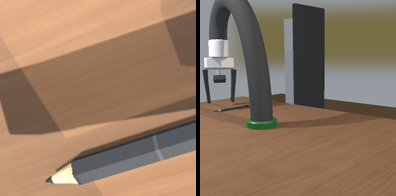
If you stretched a string from the surface at (51, 131) straight to the surface at (86, 17), how long would it be? Tell me briefly.
Close to 0.043 meters.
does the surface at (46, 131) sit closer to the lens than the surface at (119, 9) does
No.
Next: the surface at (51, 131) or the surface at (86, 17), which is closer to the camera? Tell me briefly.
The surface at (86, 17) is closest.
How far does the camera sit from the surface at (147, 119)? Tell me briefly.
Around 0.131 meters.
